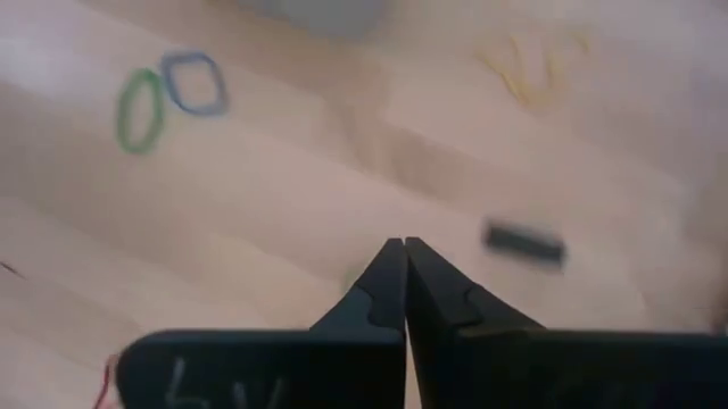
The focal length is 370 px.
### More than 56cm between the camera and the surface at (x=691, y=264)?
A: No
B: Yes
A

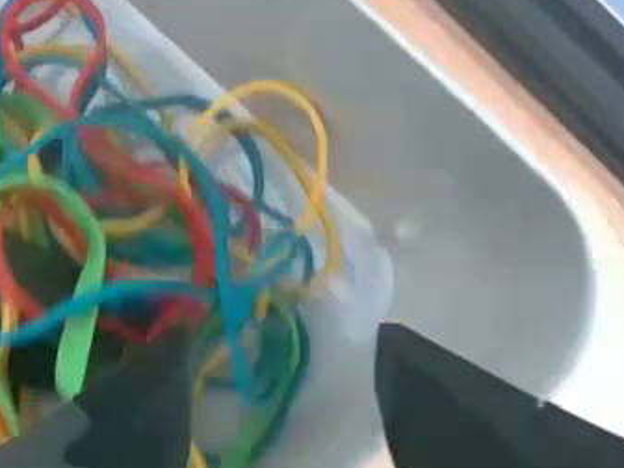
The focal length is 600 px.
### More than 20cm between the camera and the surface at (x=259, y=82)?
A: No
B: Yes
A

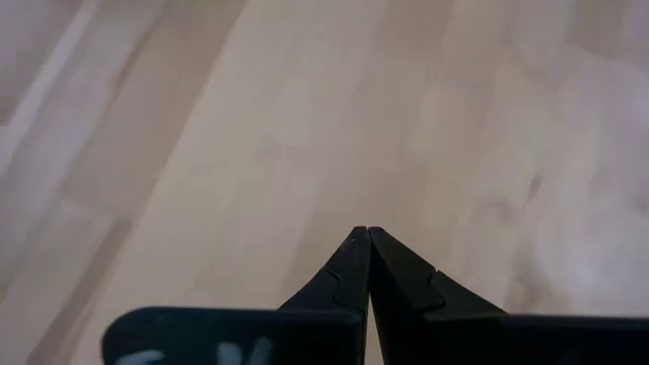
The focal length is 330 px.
### More than 10cm between the camera and the surface at (x=599, y=137)?
A: Yes
B: No
A

